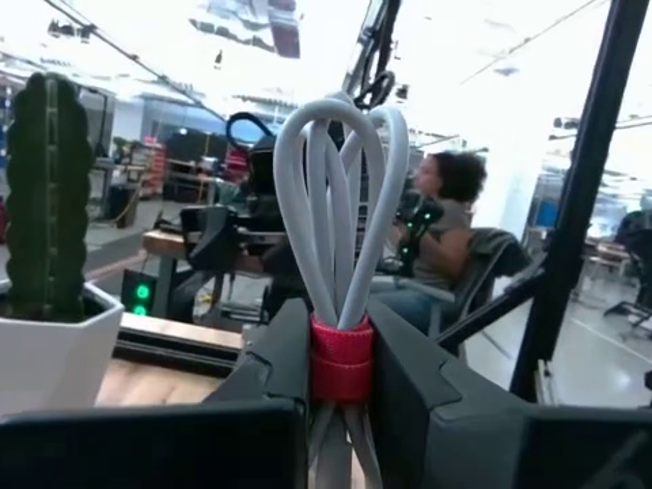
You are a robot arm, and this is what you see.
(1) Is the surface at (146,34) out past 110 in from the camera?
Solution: yes
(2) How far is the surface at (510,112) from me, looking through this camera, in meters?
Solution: 4.747 m
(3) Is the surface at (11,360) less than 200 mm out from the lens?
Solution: no
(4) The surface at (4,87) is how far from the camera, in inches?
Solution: 179.9 in
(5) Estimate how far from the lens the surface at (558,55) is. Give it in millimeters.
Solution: 4432 mm
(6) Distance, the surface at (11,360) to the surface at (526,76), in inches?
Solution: 205.2 in
